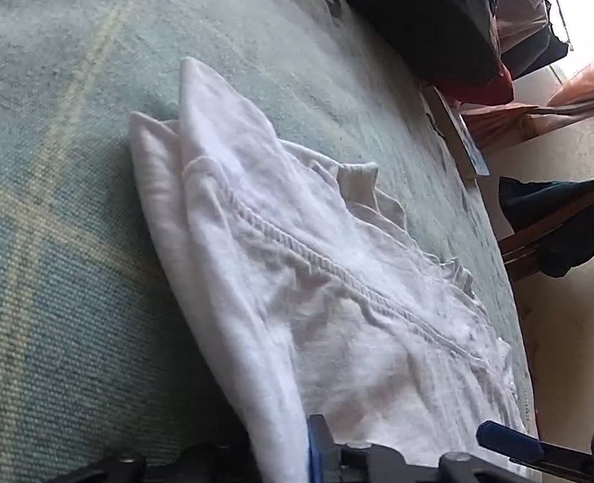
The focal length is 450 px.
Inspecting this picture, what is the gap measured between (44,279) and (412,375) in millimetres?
183

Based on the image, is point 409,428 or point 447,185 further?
point 447,185

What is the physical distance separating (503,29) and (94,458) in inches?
86.02

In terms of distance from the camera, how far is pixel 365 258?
0.757ft

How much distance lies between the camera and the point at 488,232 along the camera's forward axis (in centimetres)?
81.8

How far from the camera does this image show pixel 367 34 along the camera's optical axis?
56.5cm

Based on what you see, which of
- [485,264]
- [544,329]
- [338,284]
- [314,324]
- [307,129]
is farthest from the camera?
[544,329]

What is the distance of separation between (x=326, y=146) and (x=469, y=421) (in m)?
0.205

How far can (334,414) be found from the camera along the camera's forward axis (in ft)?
0.516

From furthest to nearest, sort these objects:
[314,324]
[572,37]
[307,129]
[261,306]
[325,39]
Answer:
[572,37], [325,39], [307,129], [314,324], [261,306]

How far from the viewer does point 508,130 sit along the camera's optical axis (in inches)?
82.29

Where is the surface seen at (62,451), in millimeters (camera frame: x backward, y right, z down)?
(-80, -50, 43)

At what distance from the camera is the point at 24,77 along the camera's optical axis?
109 mm

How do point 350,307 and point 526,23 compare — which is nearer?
point 350,307

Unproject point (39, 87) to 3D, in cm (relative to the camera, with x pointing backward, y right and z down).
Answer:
(-11.3, -7.4, -4.8)

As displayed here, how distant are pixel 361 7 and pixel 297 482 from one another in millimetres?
639

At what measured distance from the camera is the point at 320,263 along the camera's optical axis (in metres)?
0.181

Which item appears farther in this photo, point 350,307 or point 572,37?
point 572,37

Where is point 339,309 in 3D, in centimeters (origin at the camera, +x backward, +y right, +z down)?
(-17.9, 1.7, 2.7)

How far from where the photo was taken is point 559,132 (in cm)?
187.7

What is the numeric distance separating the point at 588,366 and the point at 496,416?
1.499 meters

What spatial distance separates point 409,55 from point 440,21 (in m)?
0.124

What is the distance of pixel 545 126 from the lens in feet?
6.302
